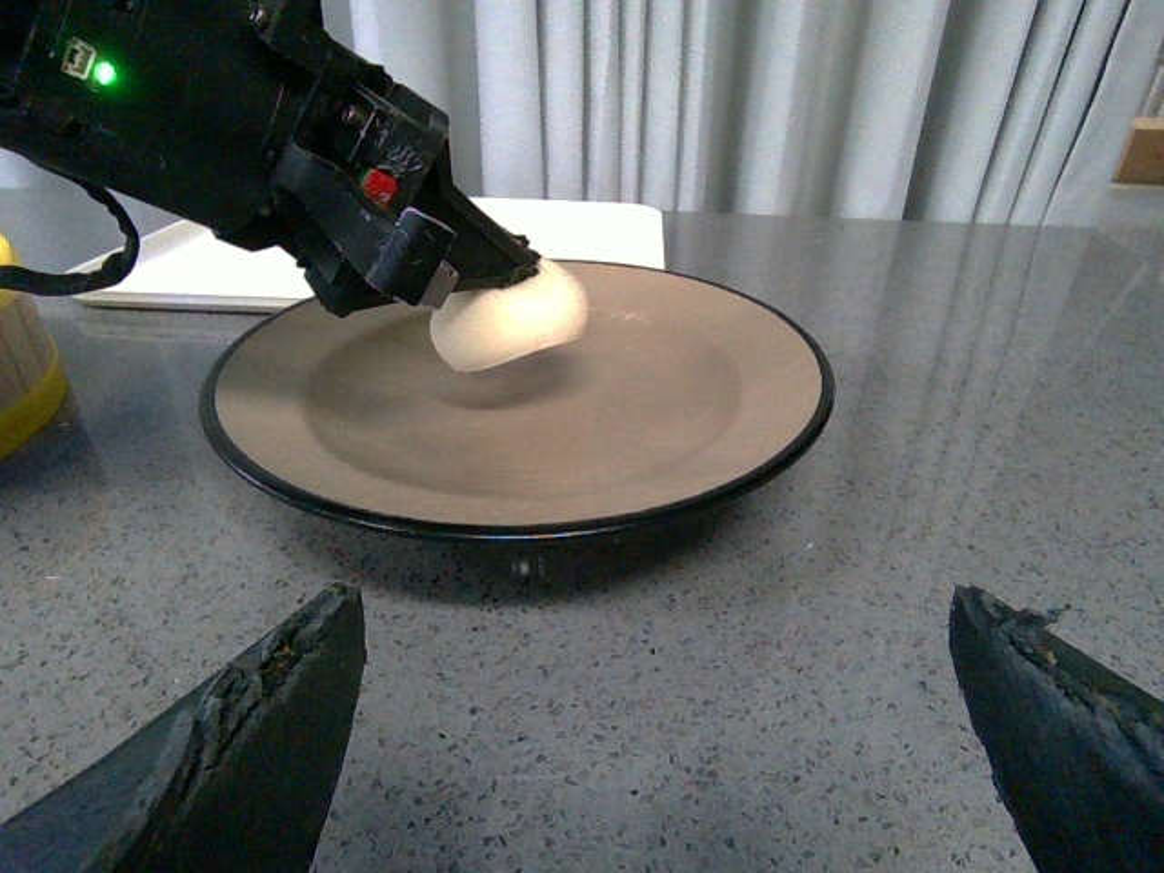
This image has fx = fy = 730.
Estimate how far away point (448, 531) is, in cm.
18.2
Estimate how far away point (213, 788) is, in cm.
6.7
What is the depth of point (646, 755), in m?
0.180
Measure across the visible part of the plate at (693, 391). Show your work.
Actual span ≈ 20.3 cm
Edge pixels: (219, 452), (825, 363)
Apparent span = √((825 - 219)² + (452 - 363)²) = 613 px
